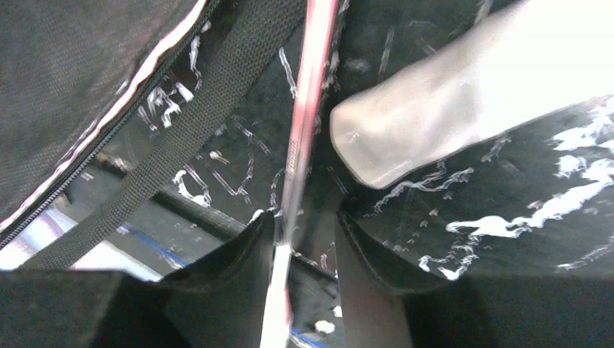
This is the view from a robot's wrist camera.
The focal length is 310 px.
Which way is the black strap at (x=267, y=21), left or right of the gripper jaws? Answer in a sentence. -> To grasp the black strap at (x=267, y=21), the jaws have to slide left.
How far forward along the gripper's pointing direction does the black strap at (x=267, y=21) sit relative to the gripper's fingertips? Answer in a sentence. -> In the pointing direction, the distance still to close between the jaws and the black strap at (x=267, y=21) is 3.2 cm.
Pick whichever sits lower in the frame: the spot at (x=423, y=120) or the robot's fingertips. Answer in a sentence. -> The robot's fingertips are lower in the frame.
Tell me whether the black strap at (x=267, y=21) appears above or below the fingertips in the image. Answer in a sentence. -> In the image, the black strap at (x=267, y=21) is above the fingertips.
